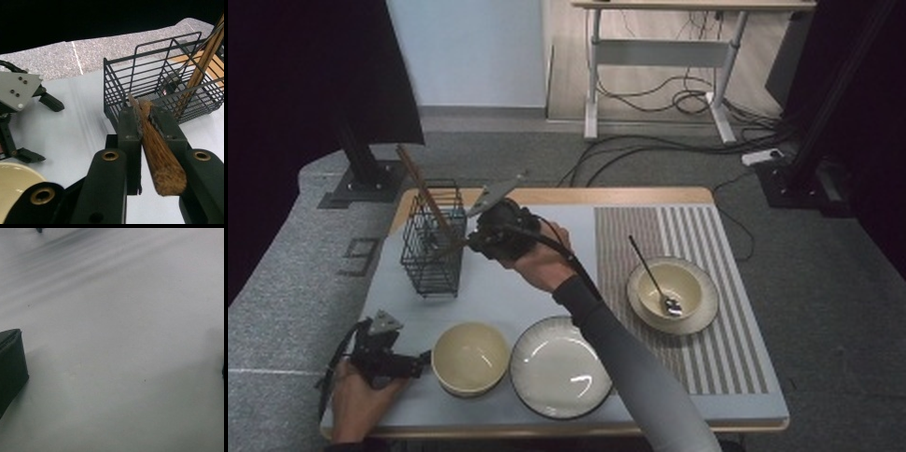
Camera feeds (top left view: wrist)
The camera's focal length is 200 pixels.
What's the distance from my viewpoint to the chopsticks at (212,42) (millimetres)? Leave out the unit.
305

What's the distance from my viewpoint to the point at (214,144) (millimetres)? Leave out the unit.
351

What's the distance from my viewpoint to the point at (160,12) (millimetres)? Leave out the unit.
1234

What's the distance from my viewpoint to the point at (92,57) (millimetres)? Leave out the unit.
1420

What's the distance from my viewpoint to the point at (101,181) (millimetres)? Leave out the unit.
60

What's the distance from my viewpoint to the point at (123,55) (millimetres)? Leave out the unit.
1451

